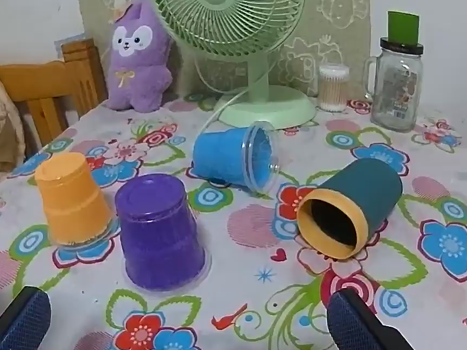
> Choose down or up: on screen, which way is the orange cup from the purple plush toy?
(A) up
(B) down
(B)
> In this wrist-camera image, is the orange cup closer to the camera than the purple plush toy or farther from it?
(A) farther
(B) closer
(B)
